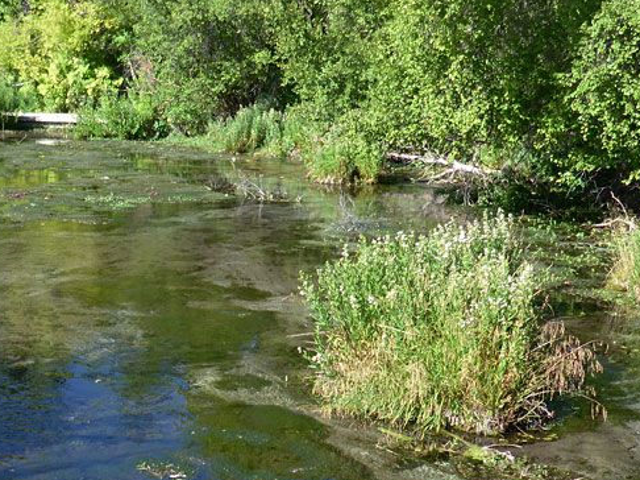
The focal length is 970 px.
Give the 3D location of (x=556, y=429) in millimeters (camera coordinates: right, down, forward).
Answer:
(2106, 1709, 9179)

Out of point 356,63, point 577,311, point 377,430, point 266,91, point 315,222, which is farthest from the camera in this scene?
point 266,91

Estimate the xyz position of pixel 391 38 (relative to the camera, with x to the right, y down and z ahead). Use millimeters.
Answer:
(1366, -3933, 19339)

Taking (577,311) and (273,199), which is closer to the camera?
(577,311)

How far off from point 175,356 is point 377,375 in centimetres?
278

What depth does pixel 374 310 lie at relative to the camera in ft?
31.1

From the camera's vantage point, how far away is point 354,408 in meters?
9.28

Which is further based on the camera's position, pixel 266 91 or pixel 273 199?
pixel 266 91

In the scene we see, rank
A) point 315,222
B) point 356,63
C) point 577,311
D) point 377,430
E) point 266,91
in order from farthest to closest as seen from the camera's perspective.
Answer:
point 266,91, point 356,63, point 315,222, point 577,311, point 377,430

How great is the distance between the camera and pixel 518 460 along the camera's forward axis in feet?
27.7

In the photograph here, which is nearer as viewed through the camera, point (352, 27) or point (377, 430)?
point (377, 430)

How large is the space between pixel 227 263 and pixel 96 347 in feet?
15.4

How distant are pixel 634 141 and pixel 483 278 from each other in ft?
25.8

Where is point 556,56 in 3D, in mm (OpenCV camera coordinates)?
(4059, -3206, 17620)

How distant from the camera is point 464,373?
8875mm

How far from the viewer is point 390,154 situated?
78.7 ft

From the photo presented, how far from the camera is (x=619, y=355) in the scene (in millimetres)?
11357

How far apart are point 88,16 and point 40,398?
1412 inches

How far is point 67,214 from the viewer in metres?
19.6

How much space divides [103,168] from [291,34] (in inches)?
319

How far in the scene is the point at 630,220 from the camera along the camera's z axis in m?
14.7

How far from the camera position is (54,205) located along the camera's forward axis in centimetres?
2068

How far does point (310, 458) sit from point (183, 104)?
2813 cm
